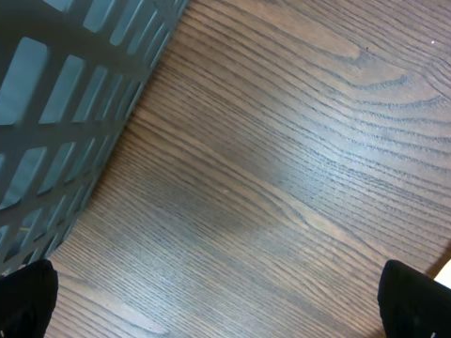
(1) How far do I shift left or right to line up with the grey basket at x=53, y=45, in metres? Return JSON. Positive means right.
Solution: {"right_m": -0.048}
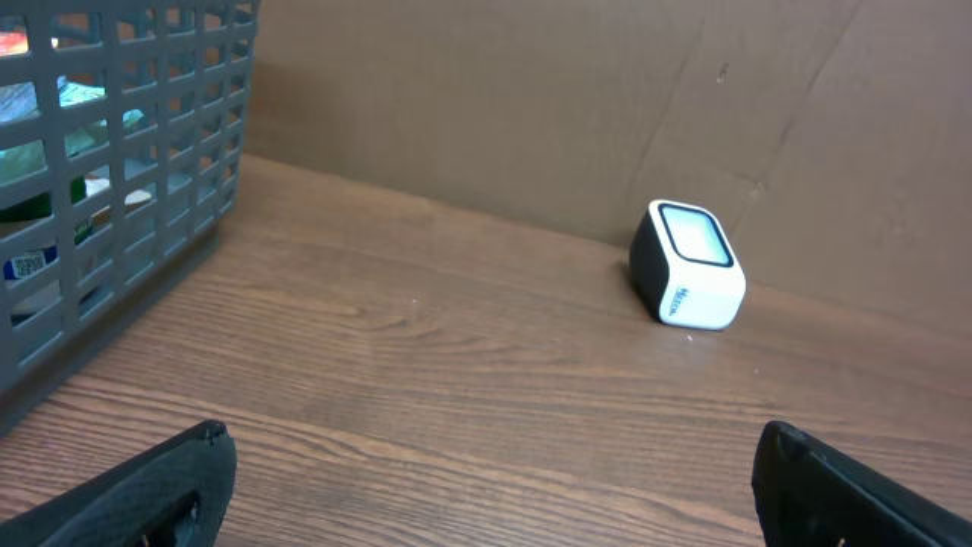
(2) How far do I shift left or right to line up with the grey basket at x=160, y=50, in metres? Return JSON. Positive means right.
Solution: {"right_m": -0.165}
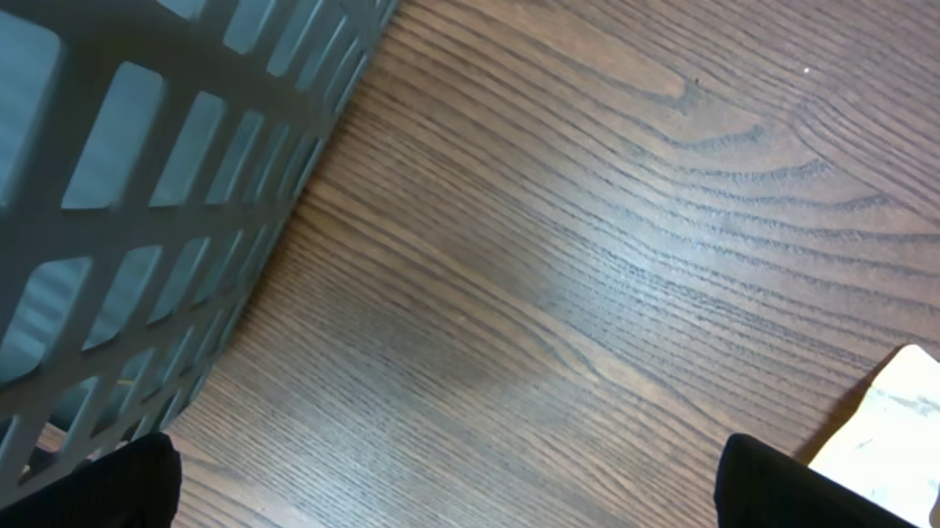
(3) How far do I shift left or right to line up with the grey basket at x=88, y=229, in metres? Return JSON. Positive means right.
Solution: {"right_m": -0.064}
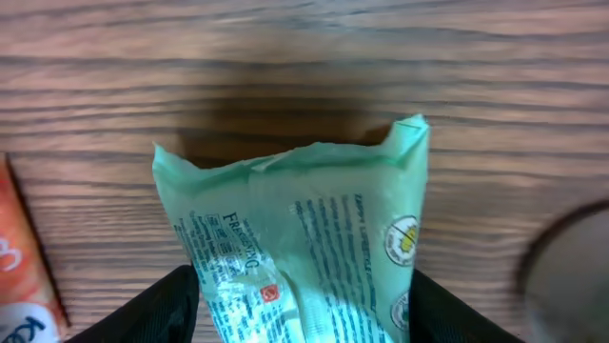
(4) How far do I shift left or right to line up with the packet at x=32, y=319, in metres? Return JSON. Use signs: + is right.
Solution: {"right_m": -0.096}
